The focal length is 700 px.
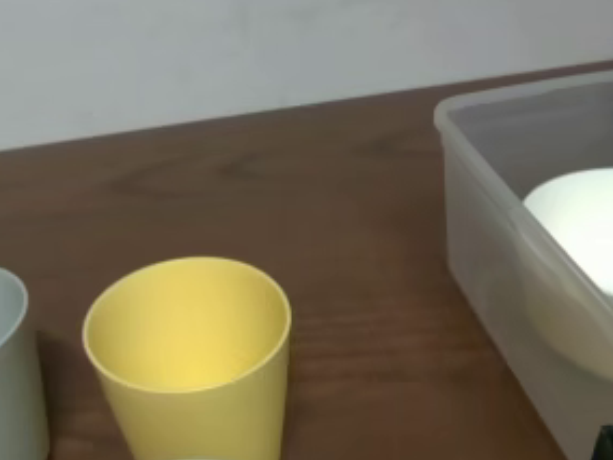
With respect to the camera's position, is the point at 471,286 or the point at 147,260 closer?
the point at 471,286

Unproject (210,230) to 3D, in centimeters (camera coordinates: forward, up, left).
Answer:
(45.4, 0.0, 6.3)

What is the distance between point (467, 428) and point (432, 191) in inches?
8.00

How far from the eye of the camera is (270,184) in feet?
1.649

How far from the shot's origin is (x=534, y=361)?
1.024 ft

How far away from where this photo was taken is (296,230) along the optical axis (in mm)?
450

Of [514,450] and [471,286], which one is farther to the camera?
[471,286]

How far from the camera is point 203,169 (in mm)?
526

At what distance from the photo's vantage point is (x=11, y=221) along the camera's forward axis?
0.475 meters

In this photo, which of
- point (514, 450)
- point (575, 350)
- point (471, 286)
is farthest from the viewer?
point (471, 286)

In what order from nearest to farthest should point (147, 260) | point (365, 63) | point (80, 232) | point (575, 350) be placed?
point (575, 350), point (147, 260), point (80, 232), point (365, 63)

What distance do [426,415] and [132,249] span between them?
0.215 meters

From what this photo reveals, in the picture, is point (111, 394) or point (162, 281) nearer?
point (111, 394)

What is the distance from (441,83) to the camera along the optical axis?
2.026ft

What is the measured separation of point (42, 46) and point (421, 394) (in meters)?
0.391

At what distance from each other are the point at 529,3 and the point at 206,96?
0.278 metres

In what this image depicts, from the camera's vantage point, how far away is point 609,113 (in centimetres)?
38.1

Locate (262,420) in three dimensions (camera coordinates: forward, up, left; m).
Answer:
(0.260, -0.070, 0.017)

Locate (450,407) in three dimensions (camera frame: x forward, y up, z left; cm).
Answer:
(32.7, -8.0, -6.4)

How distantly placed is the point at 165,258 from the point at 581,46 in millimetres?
417

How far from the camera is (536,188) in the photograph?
0.372 m

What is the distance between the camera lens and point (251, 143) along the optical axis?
0.557 meters

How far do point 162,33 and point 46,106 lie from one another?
0.113 metres
